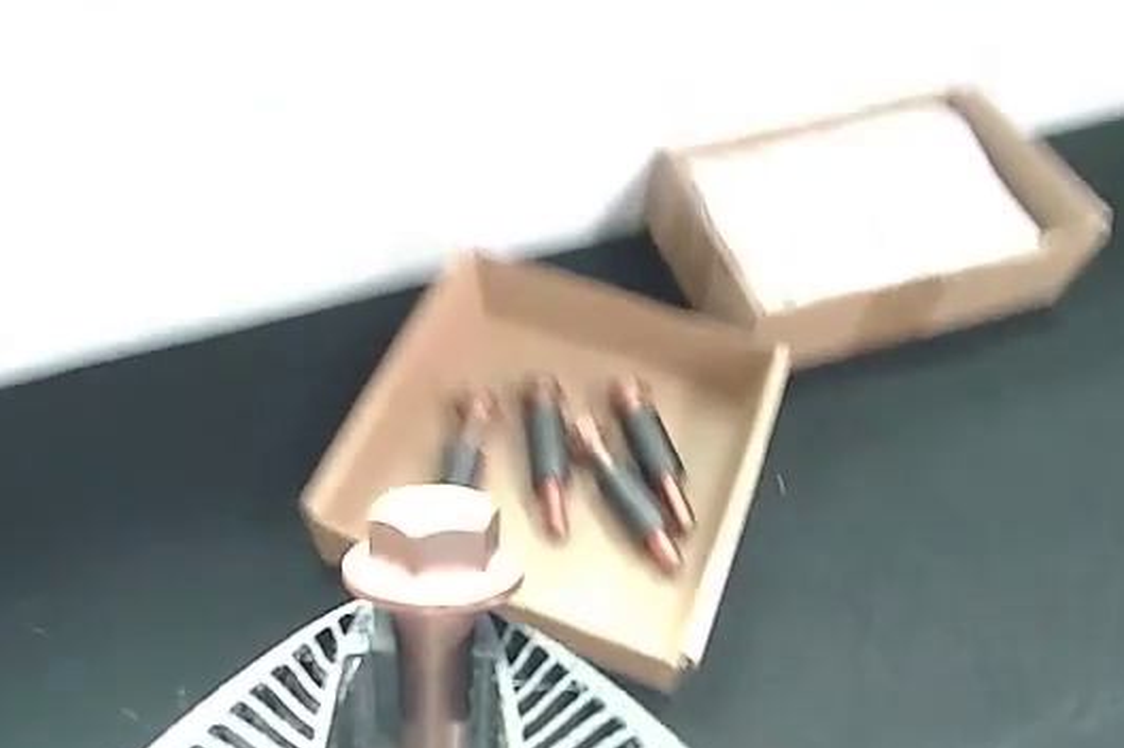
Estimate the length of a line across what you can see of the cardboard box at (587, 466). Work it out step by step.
True span ~ 18.2 cm
Edges: (370, 382), (742, 526)
Apparent span = sqrt((742 - 370)**2 + (526 - 382)**2) = 399 px
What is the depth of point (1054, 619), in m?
0.431
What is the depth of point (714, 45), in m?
0.490
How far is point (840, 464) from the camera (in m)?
0.464
